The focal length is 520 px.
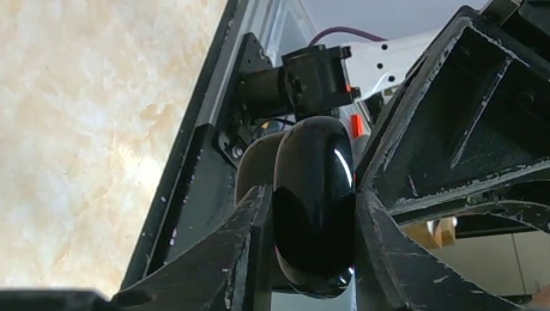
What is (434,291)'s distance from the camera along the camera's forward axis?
0.262ft

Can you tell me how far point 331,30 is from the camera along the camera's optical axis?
892 mm

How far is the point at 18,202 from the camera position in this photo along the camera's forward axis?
14.39 inches

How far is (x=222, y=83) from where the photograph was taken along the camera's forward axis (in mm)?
619

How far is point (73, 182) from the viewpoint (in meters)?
0.41

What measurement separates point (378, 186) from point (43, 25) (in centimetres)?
33.8

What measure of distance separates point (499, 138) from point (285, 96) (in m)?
0.43

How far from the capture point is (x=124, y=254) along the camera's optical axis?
0.45m

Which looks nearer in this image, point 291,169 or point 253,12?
point 291,169

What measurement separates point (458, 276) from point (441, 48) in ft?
0.39

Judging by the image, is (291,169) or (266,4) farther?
(266,4)

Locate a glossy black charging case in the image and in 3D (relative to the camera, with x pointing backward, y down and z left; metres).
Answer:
[313, 197], at (-0.139, 0.011, -0.011)

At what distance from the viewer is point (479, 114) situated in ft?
0.60

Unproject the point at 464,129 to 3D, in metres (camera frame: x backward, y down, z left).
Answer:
(-0.181, -0.009, -0.068)

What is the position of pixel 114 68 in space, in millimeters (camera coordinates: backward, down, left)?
(-468, -78, 142)

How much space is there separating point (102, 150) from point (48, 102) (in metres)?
0.06

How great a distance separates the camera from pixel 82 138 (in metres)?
0.42

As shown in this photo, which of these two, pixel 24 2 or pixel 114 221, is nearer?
pixel 24 2
